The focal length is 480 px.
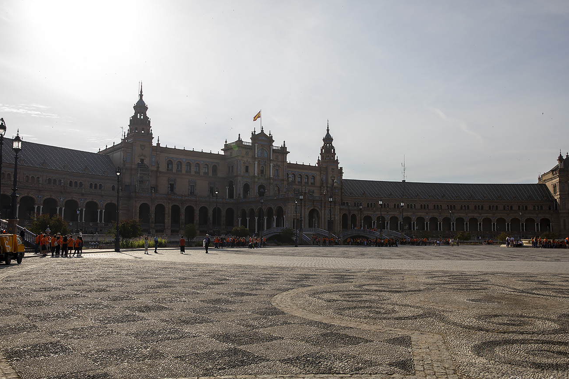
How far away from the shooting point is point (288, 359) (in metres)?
7.11

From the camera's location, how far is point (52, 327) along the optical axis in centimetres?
895

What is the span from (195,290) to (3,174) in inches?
2845

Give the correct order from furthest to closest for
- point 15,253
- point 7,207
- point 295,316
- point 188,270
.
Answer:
point 7,207, point 15,253, point 188,270, point 295,316

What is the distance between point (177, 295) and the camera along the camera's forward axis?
13.3 meters

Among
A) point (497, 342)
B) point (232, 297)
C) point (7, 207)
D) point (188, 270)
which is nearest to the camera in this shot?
point (497, 342)

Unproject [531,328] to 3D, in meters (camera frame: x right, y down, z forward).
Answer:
(4.73, 2.67, 9.16)

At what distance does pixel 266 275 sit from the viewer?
19462 millimetres

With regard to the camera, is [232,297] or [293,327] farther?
[232,297]

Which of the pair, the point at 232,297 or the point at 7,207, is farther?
the point at 7,207

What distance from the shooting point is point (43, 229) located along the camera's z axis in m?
50.1

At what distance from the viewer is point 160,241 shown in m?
52.9

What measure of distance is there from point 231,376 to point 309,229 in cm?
6958

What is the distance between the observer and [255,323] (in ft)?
31.1

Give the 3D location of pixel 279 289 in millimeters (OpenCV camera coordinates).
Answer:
(-150, 3102, 14796)

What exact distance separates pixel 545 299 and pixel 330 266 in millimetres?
13098

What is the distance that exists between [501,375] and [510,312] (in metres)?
5.00

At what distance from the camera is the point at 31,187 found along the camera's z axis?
239 feet

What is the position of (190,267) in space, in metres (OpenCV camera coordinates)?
(-4.69, 3.90, 23.80)

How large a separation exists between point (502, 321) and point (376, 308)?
9.17ft

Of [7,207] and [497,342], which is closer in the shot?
[497,342]

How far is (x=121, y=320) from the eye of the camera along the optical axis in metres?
9.72

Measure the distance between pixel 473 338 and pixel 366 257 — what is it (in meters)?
27.6
